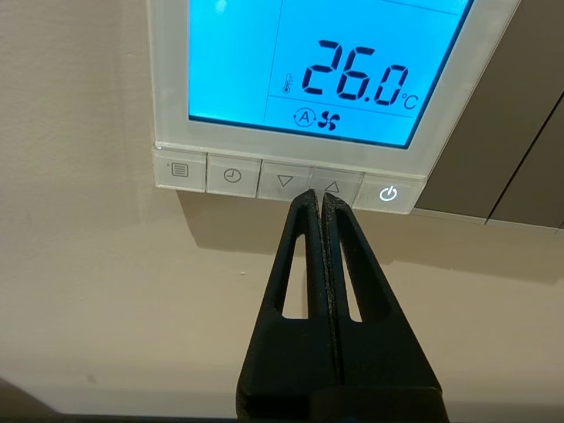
Tell me how far into the scene the panel at pixel <318, 76> sits, measured from the camera.
That's 9.9cm.
Tell me how far into the scene pixel <47, 107> sits, measured from the camera.
That's 12.0cm.
Tell me how far into the scene the lit power key at pixel <388, 194> sits, measured from the camera.
That's 12.3cm.
Tell me how far into the scene the buttons at pixel <288, 179> sits, measured from the camera.
That's 11.9cm.
Tell me how far into the scene pixel <449, 120> sits, measured from the camera.
That's 10.7cm.
